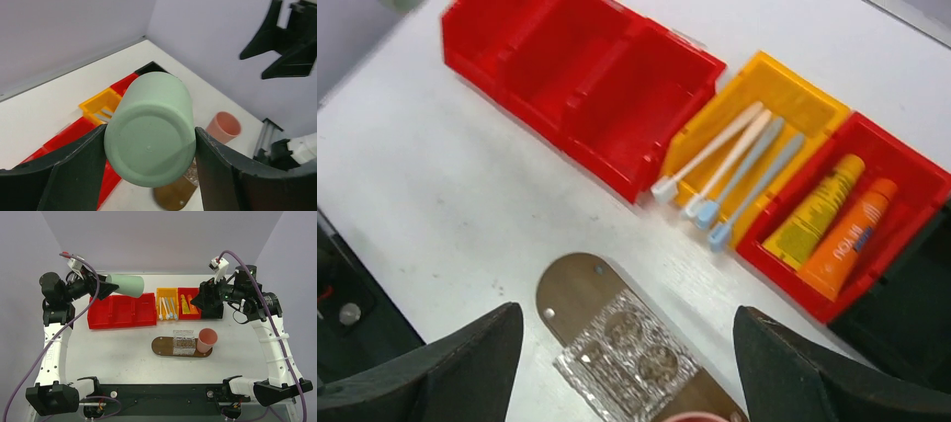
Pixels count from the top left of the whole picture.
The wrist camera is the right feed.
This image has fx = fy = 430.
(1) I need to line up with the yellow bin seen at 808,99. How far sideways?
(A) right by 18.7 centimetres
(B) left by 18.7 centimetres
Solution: A
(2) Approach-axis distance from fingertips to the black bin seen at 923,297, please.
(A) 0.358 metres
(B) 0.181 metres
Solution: B
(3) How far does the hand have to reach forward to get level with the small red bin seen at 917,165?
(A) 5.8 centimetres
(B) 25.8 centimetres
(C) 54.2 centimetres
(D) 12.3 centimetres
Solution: B
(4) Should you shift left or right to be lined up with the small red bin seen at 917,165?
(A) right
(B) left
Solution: A
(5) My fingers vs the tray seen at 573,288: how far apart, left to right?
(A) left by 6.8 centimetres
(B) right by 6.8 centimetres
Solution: A
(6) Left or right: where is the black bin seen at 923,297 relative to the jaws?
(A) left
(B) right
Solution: B
